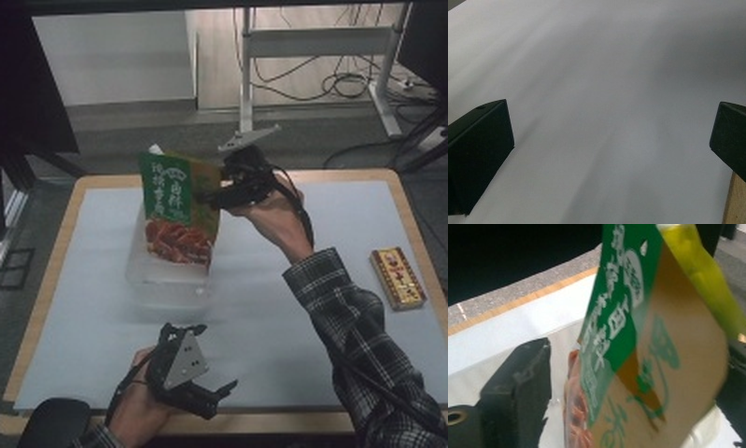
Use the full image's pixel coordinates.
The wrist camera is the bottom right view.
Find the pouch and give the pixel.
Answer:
(640, 376)

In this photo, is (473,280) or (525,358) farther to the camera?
(473,280)

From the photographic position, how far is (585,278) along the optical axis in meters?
0.486

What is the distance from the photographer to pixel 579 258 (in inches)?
61.73

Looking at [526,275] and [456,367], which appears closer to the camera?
[456,367]

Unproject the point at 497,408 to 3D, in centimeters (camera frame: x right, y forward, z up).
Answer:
(-2.3, 6.8, -1.7)

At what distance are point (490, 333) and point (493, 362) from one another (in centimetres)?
16.4

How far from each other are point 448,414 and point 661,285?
0.206 feet

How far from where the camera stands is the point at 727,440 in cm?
28.0

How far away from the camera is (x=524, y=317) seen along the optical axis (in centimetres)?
42.8

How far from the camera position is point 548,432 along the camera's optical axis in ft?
0.992

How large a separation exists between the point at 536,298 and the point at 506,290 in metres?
1.093

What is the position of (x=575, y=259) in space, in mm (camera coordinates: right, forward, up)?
(-112, 1565, 403)

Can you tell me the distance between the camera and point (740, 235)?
1.705 metres

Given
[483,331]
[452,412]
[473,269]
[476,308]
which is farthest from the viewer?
[476,308]

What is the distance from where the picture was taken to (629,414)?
0.443 ft

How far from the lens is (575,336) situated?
285mm
